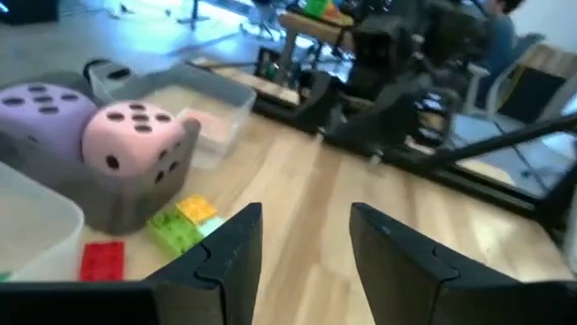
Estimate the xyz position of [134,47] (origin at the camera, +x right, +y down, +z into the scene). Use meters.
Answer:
(-1.491, -1.116, 3.062)

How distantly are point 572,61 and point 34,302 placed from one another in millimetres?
5108

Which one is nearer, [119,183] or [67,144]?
[119,183]

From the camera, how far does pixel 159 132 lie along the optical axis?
32.4 cm

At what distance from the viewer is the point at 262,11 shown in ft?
14.468

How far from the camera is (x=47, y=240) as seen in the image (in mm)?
268

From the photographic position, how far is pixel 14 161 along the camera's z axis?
11.41 inches

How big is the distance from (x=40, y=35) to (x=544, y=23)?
198.92 inches

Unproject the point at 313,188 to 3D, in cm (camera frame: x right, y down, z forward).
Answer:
(3.6, 3.7, 47.0)

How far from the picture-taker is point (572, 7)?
3.366 m

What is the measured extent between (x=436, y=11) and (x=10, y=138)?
0.438m

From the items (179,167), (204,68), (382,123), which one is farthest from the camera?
(204,68)

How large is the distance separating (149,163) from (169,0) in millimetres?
5162

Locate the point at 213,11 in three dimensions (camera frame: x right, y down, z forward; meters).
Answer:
(-1.108, -2.214, 4.669)

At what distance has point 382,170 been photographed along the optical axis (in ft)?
1.884

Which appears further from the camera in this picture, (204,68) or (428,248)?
(204,68)

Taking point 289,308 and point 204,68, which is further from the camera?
point 204,68

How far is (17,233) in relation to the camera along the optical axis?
0.274m

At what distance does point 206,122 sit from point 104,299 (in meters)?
0.524

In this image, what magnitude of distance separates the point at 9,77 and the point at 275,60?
1792 millimetres

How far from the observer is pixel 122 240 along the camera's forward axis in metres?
0.309

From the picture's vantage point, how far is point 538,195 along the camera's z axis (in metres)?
0.586

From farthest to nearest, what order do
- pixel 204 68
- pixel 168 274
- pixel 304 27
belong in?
pixel 304 27
pixel 204 68
pixel 168 274
